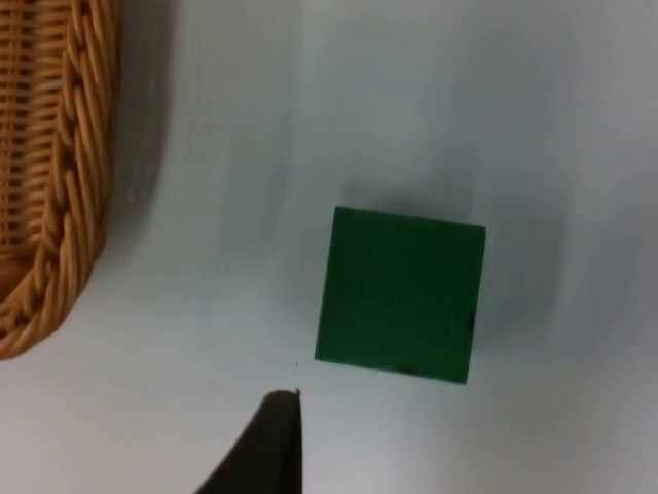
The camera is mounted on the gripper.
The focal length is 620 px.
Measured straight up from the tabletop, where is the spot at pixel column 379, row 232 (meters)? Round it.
0.05 metres
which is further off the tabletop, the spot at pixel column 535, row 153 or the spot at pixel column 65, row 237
the spot at pixel column 65, row 237
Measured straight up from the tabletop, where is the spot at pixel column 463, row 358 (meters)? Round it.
0.05 metres
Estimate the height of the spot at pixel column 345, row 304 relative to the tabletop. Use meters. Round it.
0.05 metres
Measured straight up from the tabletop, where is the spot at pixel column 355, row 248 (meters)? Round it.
0.05 metres
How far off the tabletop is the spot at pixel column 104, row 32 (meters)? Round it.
0.06 metres
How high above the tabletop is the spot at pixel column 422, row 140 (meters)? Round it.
0.00 metres
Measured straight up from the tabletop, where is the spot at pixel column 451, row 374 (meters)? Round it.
0.05 metres
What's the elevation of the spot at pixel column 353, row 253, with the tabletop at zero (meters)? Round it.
0.05 metres
